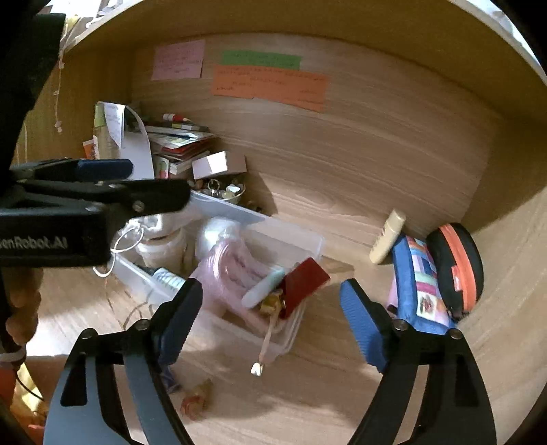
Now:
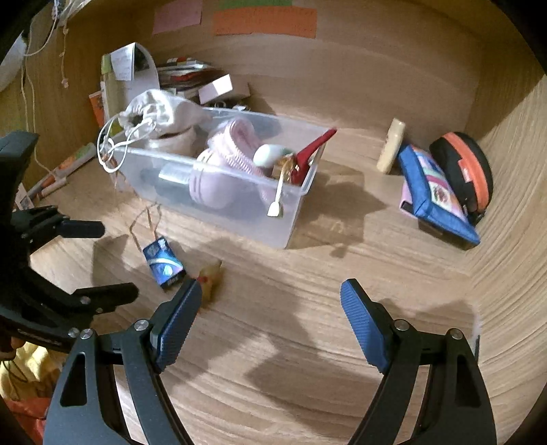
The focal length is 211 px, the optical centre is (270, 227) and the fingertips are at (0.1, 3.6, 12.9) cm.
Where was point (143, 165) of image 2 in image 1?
[132, 275]
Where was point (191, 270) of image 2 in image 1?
[183, 383]
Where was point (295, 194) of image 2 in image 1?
[277, 352]
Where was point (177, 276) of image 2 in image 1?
[172, 388]
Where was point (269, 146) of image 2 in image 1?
[258, 287]
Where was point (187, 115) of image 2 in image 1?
[176, 218]
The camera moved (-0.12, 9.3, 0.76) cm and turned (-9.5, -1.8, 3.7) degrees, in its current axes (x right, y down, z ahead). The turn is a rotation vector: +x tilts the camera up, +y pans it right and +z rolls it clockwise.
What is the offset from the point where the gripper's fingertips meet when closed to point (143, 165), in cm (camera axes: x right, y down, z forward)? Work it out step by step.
In image 1: (132, 275)
Lens distortion: too large to triangulate
Estimated depth ~ 18.6 cm
Right of the camera ~ -13.3 cm
Down from the camera ~ -6.5 cm
Offset = (right, down, depth) - fingertips = (-13.3, -6.5, 18.6) - (0.1, 3.6, 12.9) = (-13.4, -10.1, 5.7) cm
Would the fingertips close on that exact spot? no
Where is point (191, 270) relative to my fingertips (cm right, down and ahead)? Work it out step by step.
In image 1: (183, 383)
Lens distortion: too large to triangulate
Estimated depth ~ 17.5 cm
Right of the camera ~ -7.0 cm
Down from the camera ~ 3.8 cm
Offset = (right, down, depth) - fingertips = (-7.0, 3.8, 17.5) - (0.1, 3.6, 12.9) = (-7.1, 0.2, 4.6) cm
Would the fingertips close on that exact spot? no
